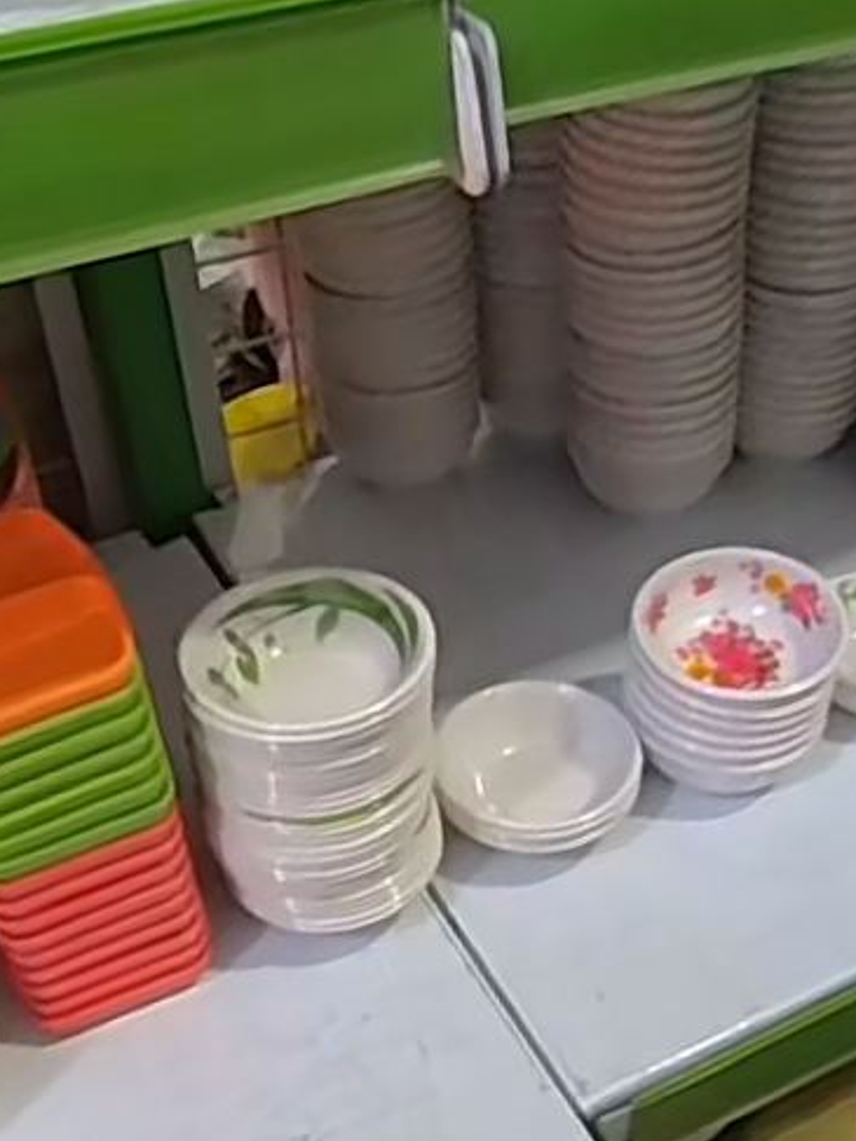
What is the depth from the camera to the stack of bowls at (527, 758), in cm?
61.4
